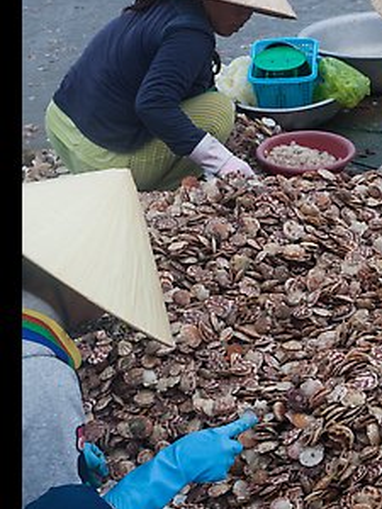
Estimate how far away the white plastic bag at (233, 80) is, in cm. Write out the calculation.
Edge pixels: (243, 55), (243, 106)
Physical size ≈ 20.1 cm
Size in pixels = 106 - 55 = 51 px
Focal length ≈ 1010 px
Depth = focal length × physical size / size in pixels = 1010 × 20.1 / 51 = 398.1 cm
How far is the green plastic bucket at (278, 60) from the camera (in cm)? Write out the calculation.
Edge pixels: (253, 60), (307, 60)
Physical size ≈ 21.2 cm
Size in pixels = 307 - 253 = 54 px
Depth = focal length × physical size / size in pixels = 1010 × 21.2 / 54 = 396.5 cm
